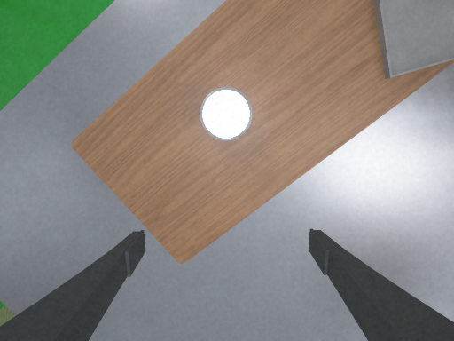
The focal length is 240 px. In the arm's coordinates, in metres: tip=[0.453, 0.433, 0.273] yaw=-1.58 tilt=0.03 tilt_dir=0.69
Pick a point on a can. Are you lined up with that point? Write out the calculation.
Can: pixel (226, 114)
Where the gripper would land: (230, 149)
Offset right in the image ≈ -0.005 m
Offset up in the image ≈ 0.062 m
Image right, in the arm's axes = (cos(yaw), sin(yaw)) = (cos(-1.58), sin(-1.58)) = (-0.009, -1.000)
Image up, in the arm's axes = (-sin(yaw), cos(yaw)) = (1.000, -0.009)
Move = offset right × image right + offset up × image up = -0.005 × (-0.009, -1.000) + 0.062 × (1.000, -0.009) = (0.062, 0.004) m
New position = tip + move = (0.453, 0.433) + (0.062, 0.004) = (0.515, 0.437) m
Distance to move = √(0.062² + 0.004²) = 0.062 m
Lined up (within 0.02 m)? 0.062 ≥ 0.02, so no
